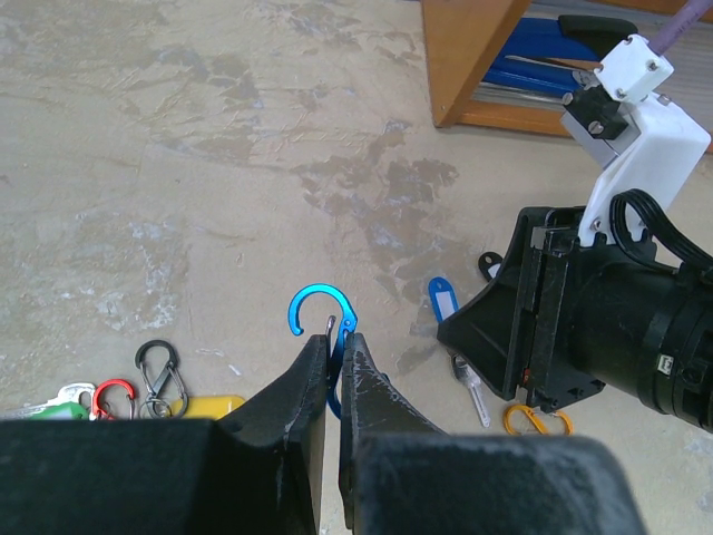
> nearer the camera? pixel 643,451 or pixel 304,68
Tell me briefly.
Pixel 643,451 is closest.
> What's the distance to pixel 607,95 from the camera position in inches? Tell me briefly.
It's about 6.9 inches away.
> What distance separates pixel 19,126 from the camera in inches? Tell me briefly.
Roughly 11.6 inches from the viewpoint.
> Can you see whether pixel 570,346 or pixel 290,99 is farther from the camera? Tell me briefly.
Pixel 290,99 is further.
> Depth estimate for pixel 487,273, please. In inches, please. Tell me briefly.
Looks like 12.8 inches.
